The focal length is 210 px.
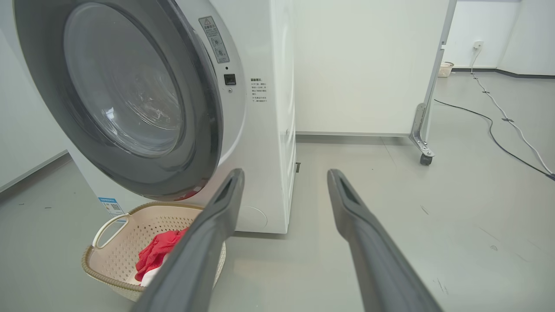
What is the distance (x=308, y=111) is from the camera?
3.492 feet

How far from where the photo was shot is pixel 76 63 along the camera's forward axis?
0.432 m

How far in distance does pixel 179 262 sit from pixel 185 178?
15.87 inches

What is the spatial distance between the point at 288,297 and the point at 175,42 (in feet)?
1.819

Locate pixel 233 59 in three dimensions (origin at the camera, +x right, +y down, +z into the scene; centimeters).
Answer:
(-8.4, -21.4, 39.4)

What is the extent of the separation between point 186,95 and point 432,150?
114.6 cm

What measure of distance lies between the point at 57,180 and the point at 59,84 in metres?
0.911

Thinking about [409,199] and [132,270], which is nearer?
[132,270]

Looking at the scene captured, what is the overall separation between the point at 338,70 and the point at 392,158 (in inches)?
18.66

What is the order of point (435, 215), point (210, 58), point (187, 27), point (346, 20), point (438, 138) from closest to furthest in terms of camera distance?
point (187, 27) < point (210, 58) < point (435, 215) < point (346, 20) < point (438, 138)

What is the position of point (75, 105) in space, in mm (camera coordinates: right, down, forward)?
(-470, -156, 471)

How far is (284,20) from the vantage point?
0.475 m

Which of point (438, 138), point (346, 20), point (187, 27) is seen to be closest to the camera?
point (187, 27)

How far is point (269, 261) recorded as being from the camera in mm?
592

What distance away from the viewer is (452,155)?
96.6 centimetres

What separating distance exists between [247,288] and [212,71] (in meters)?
0.495

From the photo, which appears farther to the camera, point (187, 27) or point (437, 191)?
point (437, 191)

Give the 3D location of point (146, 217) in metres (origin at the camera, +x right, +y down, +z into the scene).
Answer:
(-0.376, 0.128, 0.602)

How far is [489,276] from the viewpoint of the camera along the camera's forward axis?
1.619ft

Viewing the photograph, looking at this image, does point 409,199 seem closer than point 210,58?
No

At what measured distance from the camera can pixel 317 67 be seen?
0.949 metres

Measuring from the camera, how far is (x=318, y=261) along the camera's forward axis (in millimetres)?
580

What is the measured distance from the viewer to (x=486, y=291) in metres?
0.464
